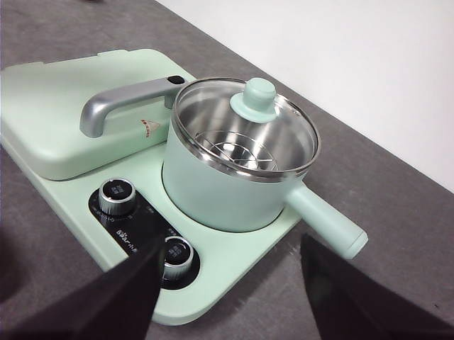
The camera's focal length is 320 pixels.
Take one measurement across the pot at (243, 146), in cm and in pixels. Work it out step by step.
Physical size ≈ 28.2 cm
Edges: (146, 83), (358, 252)
Apparent size = √((358 - 146)² + (252 - 83)²) = 271 px
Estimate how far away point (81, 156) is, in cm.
32.0
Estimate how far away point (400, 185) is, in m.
0.594
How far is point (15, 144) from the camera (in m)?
0.326
